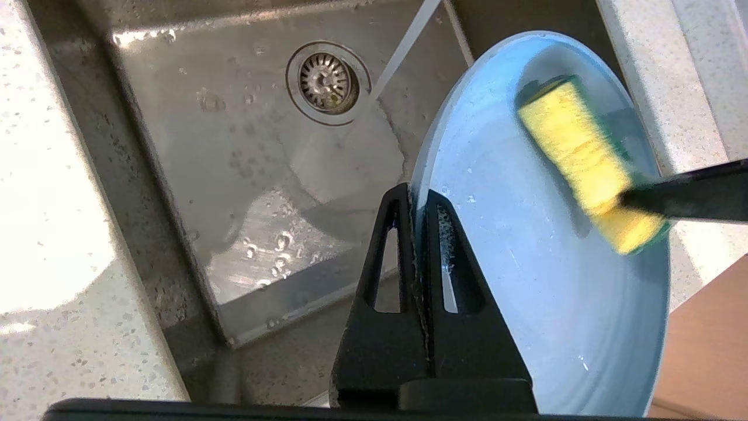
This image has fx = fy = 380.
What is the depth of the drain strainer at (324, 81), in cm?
48.4
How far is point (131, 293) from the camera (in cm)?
20.9
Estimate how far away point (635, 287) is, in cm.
21.8
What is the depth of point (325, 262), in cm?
46.4
